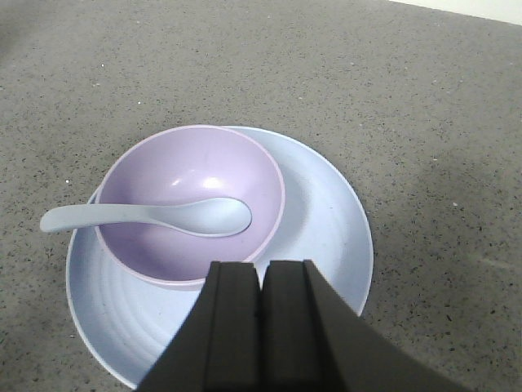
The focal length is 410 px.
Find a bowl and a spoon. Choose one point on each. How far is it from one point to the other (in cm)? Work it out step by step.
Bowl: pixel (189, 163), depth ≈ 34.2 cm
Spoon: pixel (216, 216), depth ≈ 33.6 cm
Offset in the image plane ≈ 5.0 cm
Depth offset = 34.2 - 33.6 = 0.6 cm
Straight-line distance = √(offset in the image plane² + depth offset²) = √(5.0² + 0.6²) = 5.0 cm
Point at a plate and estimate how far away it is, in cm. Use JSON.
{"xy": [127, 318], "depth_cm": 28.7}
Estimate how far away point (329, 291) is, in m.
0.096
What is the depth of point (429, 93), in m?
0.432
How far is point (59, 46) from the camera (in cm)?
48.6
